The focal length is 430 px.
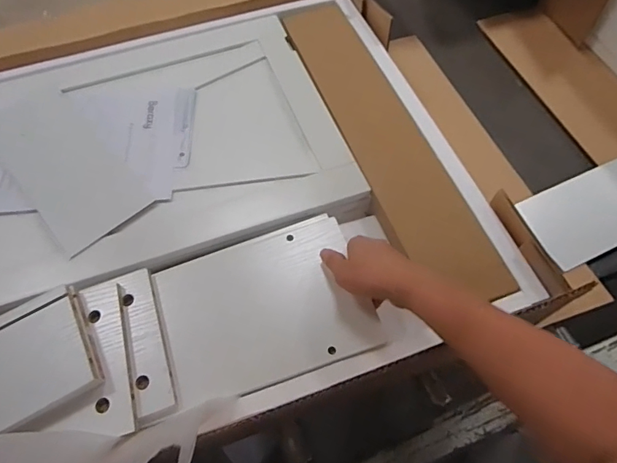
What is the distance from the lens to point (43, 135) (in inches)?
23.88

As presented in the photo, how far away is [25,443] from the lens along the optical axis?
1.268 feet

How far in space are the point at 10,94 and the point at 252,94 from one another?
1.246ft

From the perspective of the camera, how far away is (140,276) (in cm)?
50.1

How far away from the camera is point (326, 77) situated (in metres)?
0.703

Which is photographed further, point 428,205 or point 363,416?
point 428,205

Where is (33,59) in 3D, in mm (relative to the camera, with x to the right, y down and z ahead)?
(-451, -281, 683)

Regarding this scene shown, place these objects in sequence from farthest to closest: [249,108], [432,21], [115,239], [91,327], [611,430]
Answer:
1. [432,21]
2. [249,108]
3. [115,239]
4. [91,327]
5. [611,430]

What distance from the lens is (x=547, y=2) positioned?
3.071ft

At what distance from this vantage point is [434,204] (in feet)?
2.317

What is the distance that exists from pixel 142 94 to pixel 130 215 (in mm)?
213

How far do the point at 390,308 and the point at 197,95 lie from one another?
0.420 meters

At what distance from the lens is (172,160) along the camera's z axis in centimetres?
59.5

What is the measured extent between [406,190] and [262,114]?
0.263 m

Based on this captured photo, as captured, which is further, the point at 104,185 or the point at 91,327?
the point at 104,185

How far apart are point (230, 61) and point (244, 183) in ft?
0.757

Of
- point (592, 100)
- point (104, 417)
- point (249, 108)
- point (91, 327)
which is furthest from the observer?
point (592, 100)

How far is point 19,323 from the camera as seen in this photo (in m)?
0.442

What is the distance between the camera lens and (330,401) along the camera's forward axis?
1.835 feet

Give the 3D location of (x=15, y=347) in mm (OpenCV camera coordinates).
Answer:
(-302, 119, 428)

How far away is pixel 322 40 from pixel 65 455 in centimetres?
66.7

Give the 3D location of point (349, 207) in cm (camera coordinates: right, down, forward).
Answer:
(5.3, -3.1, 57.8)

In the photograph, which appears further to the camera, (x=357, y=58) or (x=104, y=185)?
(x=357, y=58)
